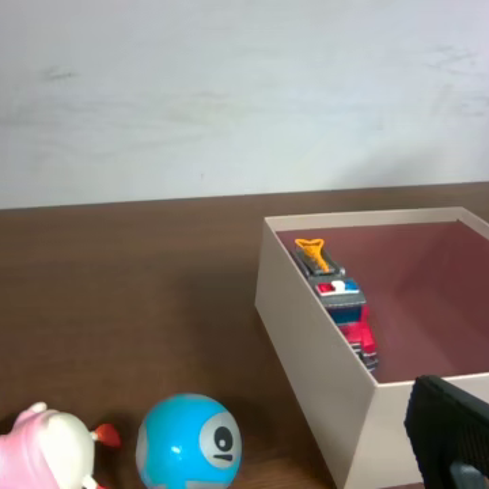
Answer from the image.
1. gripper-frame offset to the blue ball at [190, 446] in millimetres? No need to be exact.
Left 5mm, down 119mm, forward 86mm
